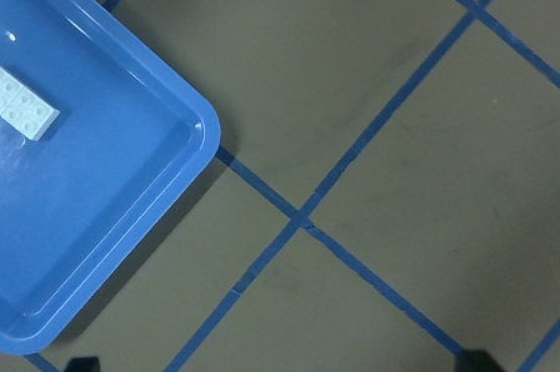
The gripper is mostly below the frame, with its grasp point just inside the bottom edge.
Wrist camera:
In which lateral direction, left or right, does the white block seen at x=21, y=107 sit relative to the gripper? Left
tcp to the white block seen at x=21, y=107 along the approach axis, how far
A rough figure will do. About 0.33 meters
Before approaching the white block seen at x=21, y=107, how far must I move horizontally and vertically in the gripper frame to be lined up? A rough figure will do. 0.19 meters to the left; 0.06 meters up
